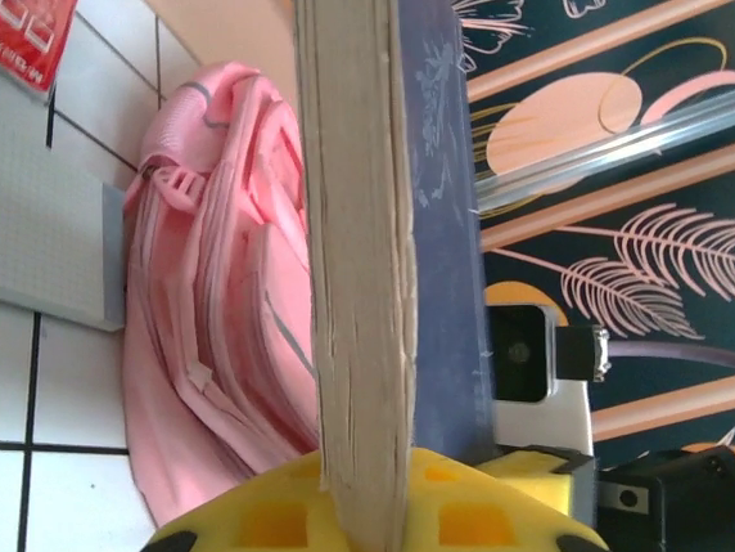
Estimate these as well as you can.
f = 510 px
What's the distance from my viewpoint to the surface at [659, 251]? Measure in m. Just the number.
0.809
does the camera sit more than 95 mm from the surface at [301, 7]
nope
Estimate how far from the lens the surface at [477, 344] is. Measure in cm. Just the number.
15.8
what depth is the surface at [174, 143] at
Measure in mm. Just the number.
345
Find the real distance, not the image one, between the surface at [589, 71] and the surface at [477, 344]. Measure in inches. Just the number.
27.5
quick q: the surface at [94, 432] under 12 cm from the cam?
nope
